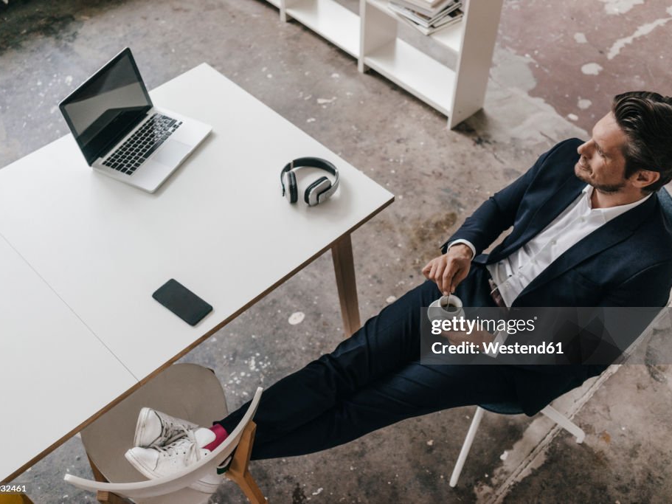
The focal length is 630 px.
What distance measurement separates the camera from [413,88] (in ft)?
10.7

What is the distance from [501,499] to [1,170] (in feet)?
6.30

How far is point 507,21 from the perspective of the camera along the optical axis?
3.72 m

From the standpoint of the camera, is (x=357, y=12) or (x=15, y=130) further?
(x=357, y=12)

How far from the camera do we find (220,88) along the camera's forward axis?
2.20m

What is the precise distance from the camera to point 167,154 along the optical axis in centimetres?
198

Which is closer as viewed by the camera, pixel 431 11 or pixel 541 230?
pixel 541 230

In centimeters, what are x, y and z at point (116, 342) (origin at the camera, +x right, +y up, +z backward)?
(-56, -23, -162)

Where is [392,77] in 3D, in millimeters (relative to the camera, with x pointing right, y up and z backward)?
(297, 925, -3327)

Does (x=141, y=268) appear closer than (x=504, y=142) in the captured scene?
Yes

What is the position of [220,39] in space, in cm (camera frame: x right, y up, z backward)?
(-68, 125, -372)

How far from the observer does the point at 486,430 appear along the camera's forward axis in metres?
2.25

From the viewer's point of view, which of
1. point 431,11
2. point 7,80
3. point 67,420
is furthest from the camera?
point 7,80

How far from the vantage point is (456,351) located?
1.83 meters

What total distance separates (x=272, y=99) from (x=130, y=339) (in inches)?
80.0

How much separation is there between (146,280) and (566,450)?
5.02 ft

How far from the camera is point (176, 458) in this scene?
1616 millimetres

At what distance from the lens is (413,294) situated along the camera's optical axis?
1988mm

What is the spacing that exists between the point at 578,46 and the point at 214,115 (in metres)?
2.39

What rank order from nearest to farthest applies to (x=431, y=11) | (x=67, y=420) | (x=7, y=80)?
1. (x=67, y=420)
2. (x=431, y=11)
3. (x=7, y=80)

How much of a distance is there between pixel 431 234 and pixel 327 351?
0.73m

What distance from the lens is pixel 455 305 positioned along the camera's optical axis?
172 cm

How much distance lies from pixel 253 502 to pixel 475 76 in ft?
7.28
